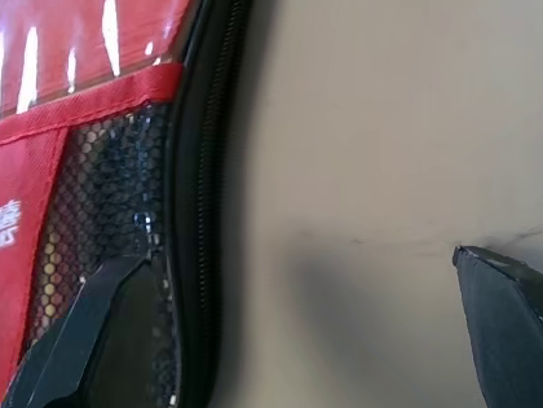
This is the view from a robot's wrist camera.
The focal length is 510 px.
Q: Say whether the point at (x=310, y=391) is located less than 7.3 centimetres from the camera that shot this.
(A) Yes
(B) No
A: B
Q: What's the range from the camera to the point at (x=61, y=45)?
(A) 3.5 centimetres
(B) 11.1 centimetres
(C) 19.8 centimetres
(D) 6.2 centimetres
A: C
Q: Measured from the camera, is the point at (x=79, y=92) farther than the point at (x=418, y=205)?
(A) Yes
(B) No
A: A
